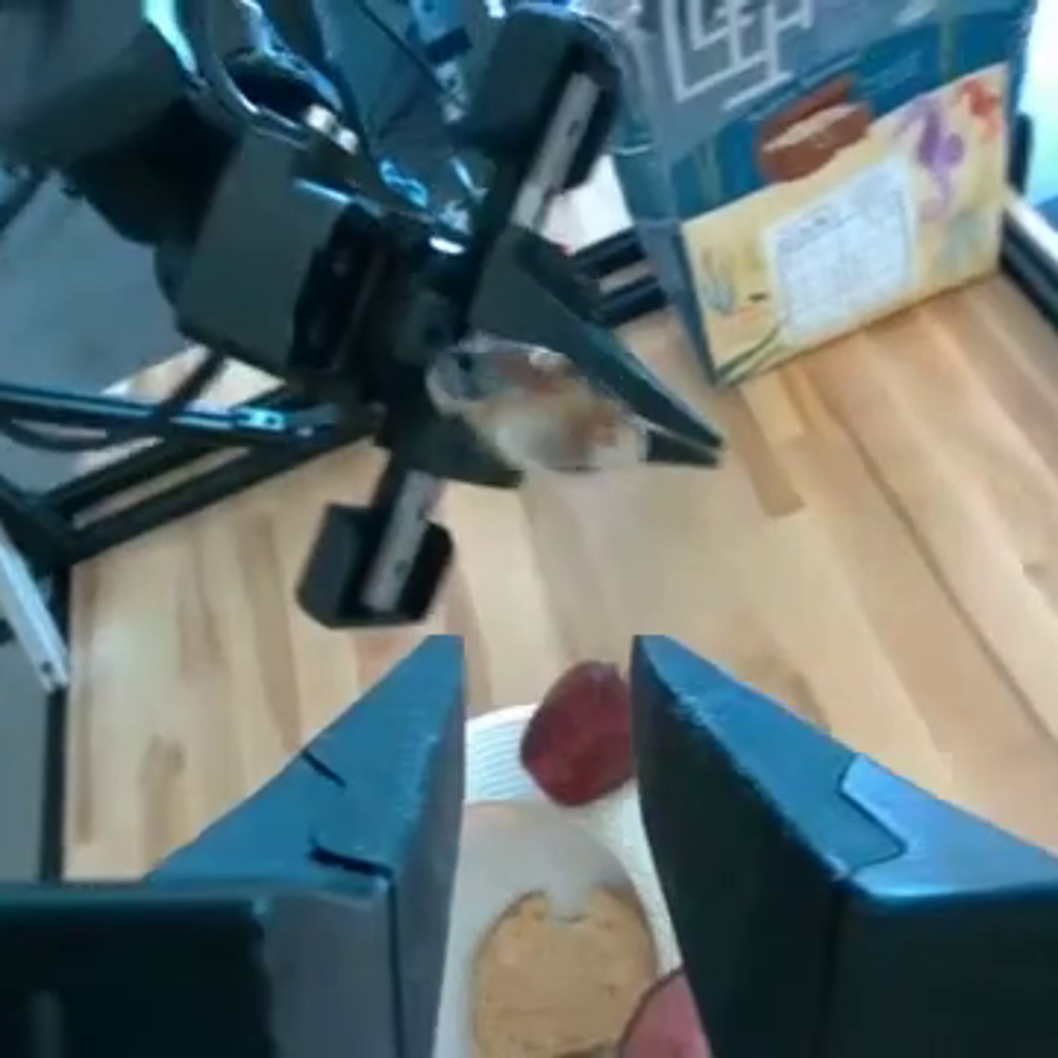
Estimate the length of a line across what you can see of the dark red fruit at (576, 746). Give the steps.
Actual size ≈ 7.2 cm
Opposite edges: (573, 669), (579, 804)
Size in the image = √((579 - 573)² + (804 - 669)²) = 135 px
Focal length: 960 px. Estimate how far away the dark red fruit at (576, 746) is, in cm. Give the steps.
Distance = focal length · actual size / size in the image = 960 · 7.2 / 135 = 51.2 cm
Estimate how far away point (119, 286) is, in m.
2.470
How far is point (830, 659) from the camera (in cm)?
53.6
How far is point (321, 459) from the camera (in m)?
0.755
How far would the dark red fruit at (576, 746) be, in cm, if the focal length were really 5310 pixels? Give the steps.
Distance = focal length · actual size / size in the image = 5310 · 7.2 / 135 = 283.2 cm
